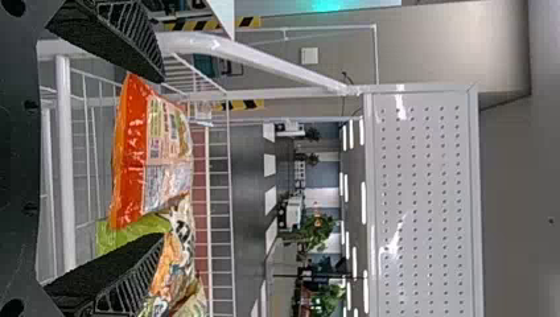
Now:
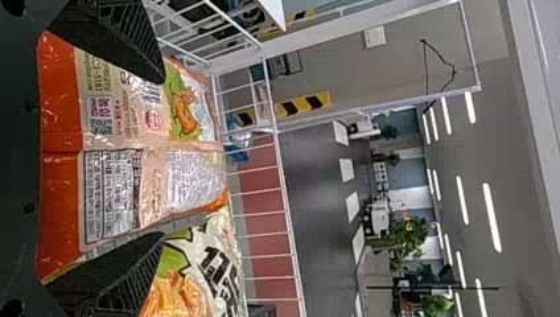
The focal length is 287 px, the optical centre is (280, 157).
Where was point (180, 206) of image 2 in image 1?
[174, 194]
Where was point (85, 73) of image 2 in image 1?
[151, 127]
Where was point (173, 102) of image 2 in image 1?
[179, 135]
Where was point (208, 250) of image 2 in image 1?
[178, 222]
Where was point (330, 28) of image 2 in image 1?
[272, 92]
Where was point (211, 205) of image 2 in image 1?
[182, 194]
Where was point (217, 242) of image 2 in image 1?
[184, 217]
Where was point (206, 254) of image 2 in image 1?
[178, 224]
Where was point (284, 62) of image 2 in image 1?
[227, 63]
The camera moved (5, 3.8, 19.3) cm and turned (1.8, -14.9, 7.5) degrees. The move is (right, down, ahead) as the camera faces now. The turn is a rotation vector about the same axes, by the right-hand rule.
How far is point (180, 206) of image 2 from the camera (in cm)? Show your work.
In image 1: (174, 194)
Lens distortion: small
Without the rotation = (174, 194) rotated by (-1.8, 14.9, -7.5) degrees = (258, 209)
Shift in x = 258 - 180 = 78 px
Pixels from centre = 258 - 280 = -22 px
Depth = (focal length · move right - pixels from centre · move ahead) / shift = (287 · 5 - (-22) · 19.3) / 78 = (1435 - (-424.6)) / 78 = 1859.6 / 78 = 23.8 cm
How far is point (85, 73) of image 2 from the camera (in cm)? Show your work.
In image 1: (151, 127)
Lens distortion: small
Without the rotation = (151, 127) rotated by (-1.8, 14.9, -7.5) degrees = (231, 149)
Shift in x = 231 - 85 = 146 px
Pixels from centre = 231 - 280 = -49 px
Depth = (focal length · move right - pixels from centre · move ahead) / shift = (287 · 5 - (-49) · 19.3) / 146 = (1435 - (-945.7)) / 146 = 2380.7 / 146 = 16.3 cm
